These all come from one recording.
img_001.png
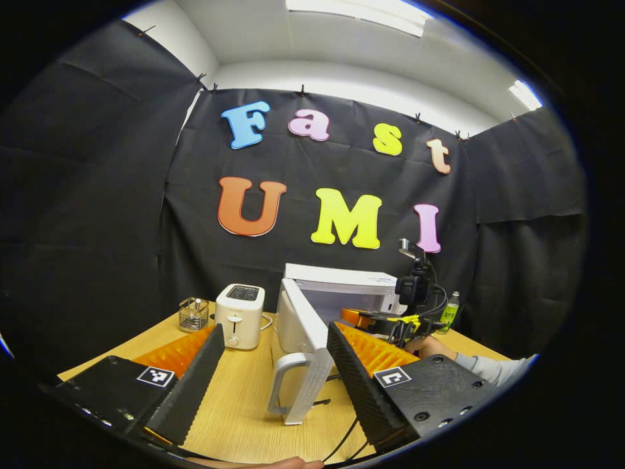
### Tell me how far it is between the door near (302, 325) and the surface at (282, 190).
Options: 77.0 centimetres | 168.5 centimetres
77.0 centimetres

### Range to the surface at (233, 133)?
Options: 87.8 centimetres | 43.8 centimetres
87.8 centimetres

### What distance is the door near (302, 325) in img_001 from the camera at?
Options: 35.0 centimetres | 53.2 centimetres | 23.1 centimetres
23.1 centimetres

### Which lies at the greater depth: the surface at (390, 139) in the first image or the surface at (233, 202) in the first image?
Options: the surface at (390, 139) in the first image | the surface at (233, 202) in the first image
the surface at (390, 139) in the first image

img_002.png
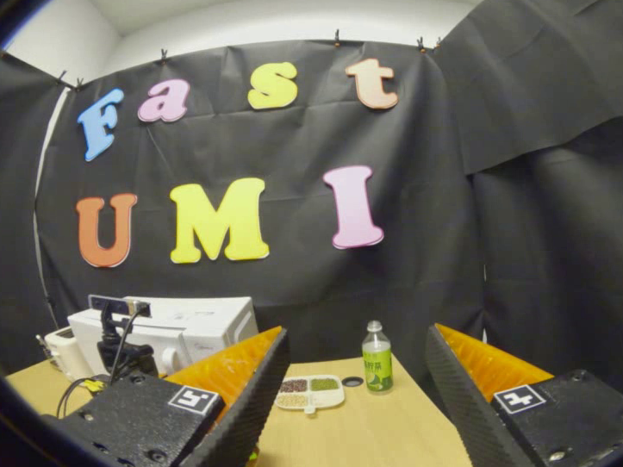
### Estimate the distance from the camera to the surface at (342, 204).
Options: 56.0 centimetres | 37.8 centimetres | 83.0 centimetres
83.0 centimetres

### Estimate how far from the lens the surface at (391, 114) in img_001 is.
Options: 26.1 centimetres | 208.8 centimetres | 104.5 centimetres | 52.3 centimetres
104.5 centimetres

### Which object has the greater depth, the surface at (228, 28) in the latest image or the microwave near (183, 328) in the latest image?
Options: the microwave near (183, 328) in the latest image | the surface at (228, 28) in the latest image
the surface at (228, 28) in the latest image

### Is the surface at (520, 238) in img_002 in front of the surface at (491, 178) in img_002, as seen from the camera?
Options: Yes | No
Yes

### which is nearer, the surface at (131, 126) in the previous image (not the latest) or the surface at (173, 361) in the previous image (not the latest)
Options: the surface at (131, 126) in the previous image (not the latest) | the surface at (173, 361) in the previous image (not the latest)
the surface at (173, 361) in the previous image (not the latest)

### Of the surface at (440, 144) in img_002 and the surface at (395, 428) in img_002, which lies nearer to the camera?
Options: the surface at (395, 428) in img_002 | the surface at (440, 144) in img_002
the surface at (395, 428) in img_002

